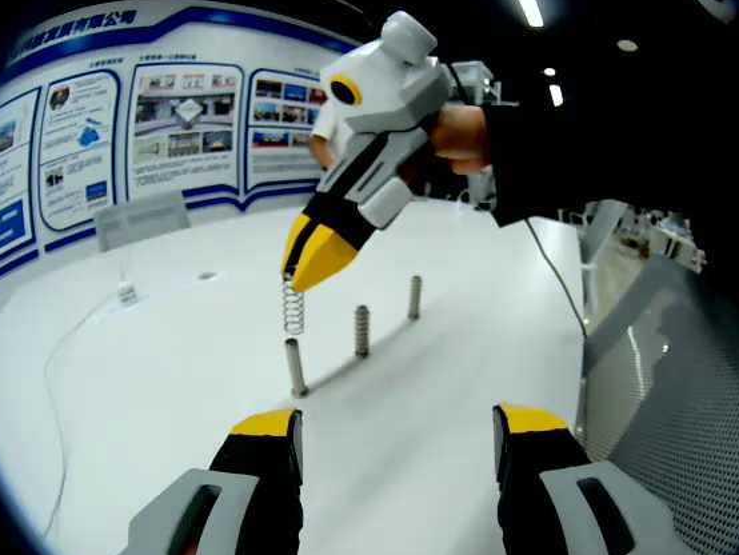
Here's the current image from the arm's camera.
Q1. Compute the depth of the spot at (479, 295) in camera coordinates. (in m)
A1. 0.439

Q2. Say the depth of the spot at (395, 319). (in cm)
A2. 36.7

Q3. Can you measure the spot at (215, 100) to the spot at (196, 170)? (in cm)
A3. 55.4

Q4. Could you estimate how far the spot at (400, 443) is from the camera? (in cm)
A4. 19.0

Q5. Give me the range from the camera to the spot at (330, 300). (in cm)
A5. 41.0

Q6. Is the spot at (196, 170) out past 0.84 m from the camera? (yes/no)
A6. Yes

